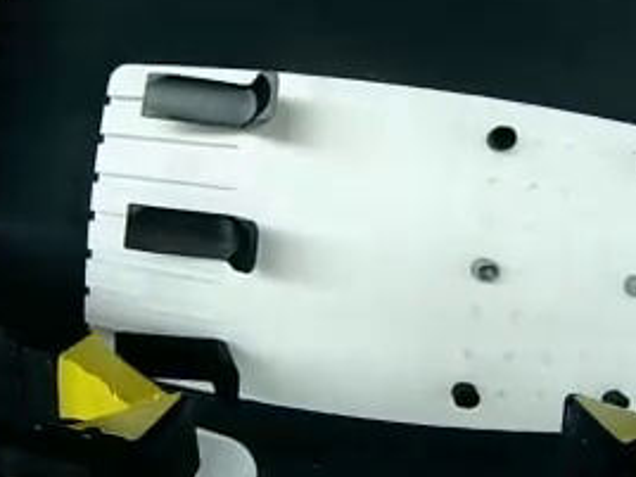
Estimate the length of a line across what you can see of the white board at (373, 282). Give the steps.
Real size ~ 15.9 cm
Opposite edges: (358, 416), (397, 86)
Size in pixels = sqrt((397 - 358)**2 + (416 - 86)**2) = 332 px
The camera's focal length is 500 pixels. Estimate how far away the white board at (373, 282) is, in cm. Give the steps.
Depth = focal length * real size / size in pixels = 500 * 15.9 / 332 = 23.9 cm
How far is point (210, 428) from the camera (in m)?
0.24
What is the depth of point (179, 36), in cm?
23.7
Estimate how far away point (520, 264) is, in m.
0.23
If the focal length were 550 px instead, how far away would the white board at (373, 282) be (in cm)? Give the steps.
Depth = focal length * real size / size in pixels = 550 * 15.9 / 332 = 26.3 cm
